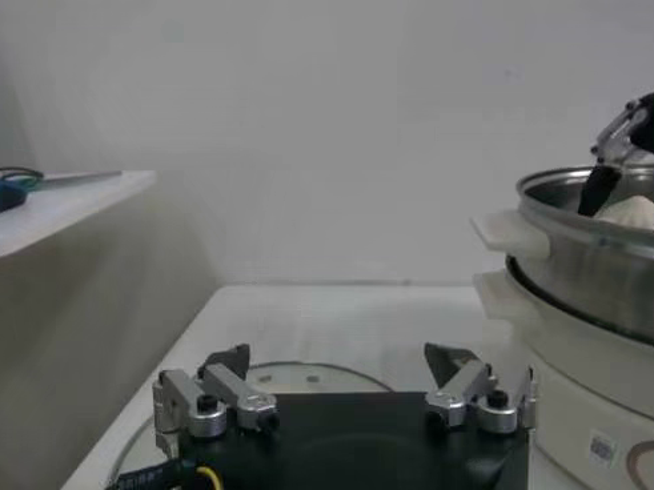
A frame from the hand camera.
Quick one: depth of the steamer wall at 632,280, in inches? 10.7 in, roughly.
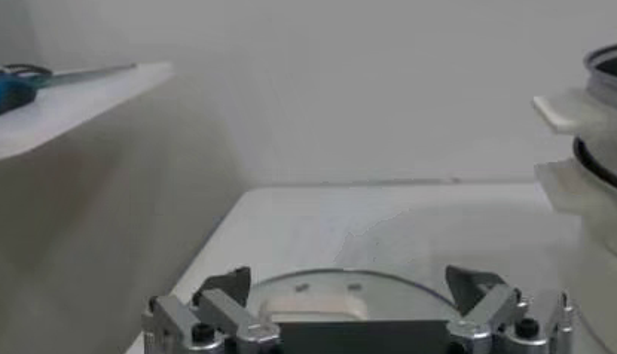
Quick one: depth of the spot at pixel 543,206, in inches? 24.3 in, roughly.
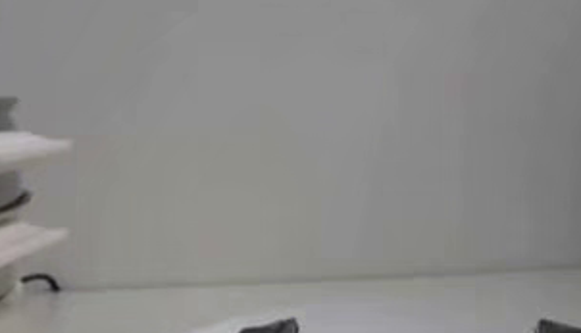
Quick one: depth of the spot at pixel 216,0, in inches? 28.0 in, roughly.
